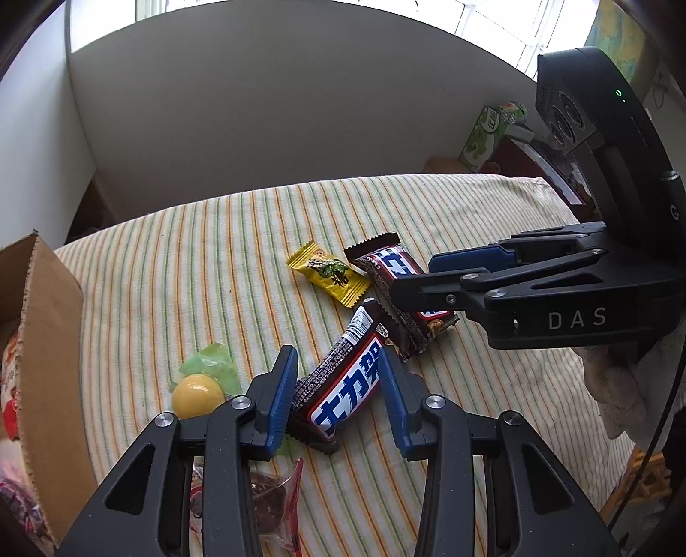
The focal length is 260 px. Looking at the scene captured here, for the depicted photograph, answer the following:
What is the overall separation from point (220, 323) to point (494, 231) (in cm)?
24.7

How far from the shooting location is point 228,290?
5.82 inches

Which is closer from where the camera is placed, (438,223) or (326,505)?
(326,505)

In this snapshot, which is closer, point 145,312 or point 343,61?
point 145,312

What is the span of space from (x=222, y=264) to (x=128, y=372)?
9.2 centimetres

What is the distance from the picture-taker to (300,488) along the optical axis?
0.325ft

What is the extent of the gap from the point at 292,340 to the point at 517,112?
91.9 centimetres

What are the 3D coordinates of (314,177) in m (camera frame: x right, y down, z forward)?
(-0.068, -0.301, 0.698)

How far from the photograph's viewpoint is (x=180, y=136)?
0.439 m

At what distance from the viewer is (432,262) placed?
166 millimetres

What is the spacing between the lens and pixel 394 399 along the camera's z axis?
8.2 centimetres

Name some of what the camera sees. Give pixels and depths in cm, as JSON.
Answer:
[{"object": "striped desk cloth", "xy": [215, 265], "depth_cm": 15.4}]

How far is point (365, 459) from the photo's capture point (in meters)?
0.112

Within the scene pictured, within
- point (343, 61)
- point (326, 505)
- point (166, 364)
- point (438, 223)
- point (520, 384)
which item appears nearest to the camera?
point (326, 505)

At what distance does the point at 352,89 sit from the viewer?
1.631 feet

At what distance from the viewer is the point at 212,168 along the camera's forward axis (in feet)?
1.796

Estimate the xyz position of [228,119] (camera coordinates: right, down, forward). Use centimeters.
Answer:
(-24.0, -36.1, 45.9)

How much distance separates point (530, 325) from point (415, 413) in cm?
4.5
